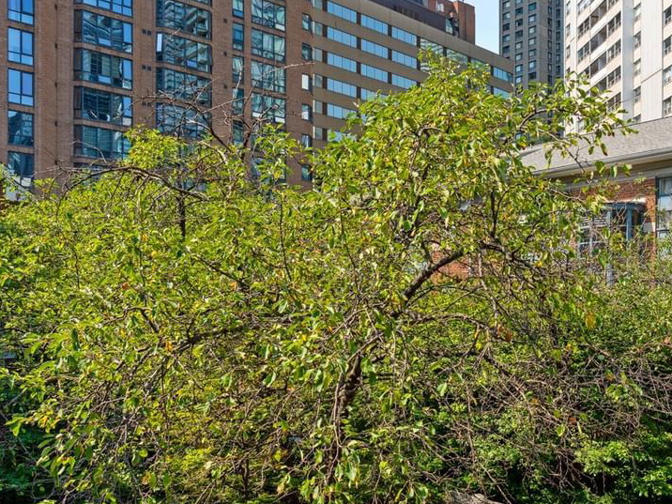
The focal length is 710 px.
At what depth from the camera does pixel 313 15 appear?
64086 mm

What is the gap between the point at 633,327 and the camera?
960 cm

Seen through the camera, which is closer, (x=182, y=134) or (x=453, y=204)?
(x=453, y=204)

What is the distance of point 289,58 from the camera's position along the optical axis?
55.8 meters

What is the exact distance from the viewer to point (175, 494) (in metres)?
6.29

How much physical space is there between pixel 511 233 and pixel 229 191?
258cm

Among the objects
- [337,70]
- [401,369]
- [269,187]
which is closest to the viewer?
[401,369]

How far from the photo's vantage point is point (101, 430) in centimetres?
525

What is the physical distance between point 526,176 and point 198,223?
340 cm

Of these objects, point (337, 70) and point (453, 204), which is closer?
point (453, 204)

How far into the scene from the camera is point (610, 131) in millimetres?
5212

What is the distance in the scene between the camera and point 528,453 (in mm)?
8543

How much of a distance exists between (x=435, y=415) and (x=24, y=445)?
4989 mm

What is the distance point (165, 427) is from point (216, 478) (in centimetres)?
54

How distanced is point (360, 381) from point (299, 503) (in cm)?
207

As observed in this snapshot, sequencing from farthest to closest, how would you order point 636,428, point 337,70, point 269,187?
1. point 337,70
2. point 636,428
3. point 269,187

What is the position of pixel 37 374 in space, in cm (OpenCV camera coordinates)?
(-219, 94, 568)

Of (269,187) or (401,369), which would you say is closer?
(401,369)

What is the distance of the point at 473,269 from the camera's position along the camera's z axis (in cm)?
572

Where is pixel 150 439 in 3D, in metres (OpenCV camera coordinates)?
(-1.36, 1.43, 5.53)

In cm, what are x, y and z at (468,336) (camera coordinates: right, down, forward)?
(114, 72, 587)

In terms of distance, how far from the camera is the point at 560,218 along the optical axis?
5.32m

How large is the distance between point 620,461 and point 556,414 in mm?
3772
